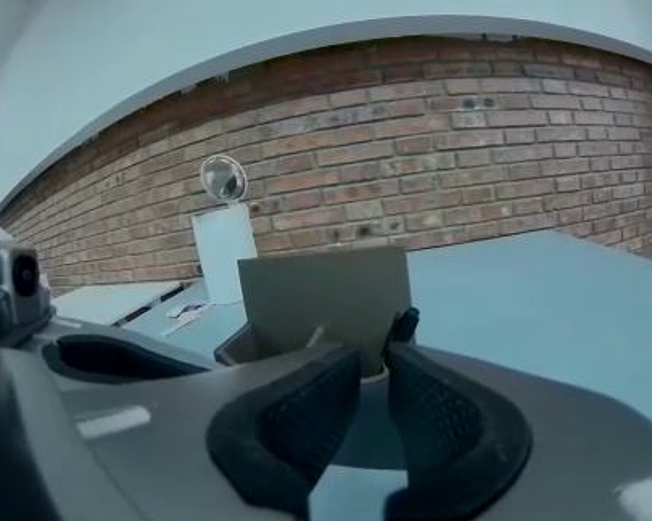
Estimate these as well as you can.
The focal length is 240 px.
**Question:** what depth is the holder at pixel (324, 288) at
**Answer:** roughly 20.0 cm

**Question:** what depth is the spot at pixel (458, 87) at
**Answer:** roughly 53.8 cm

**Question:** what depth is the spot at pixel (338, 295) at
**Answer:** roughly 19.7 cm

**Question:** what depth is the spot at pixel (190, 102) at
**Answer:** roughly 71.0 cm

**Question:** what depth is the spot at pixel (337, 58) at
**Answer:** roughly 58.5 cm

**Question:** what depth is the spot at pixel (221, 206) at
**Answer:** roughly 78.5 cm

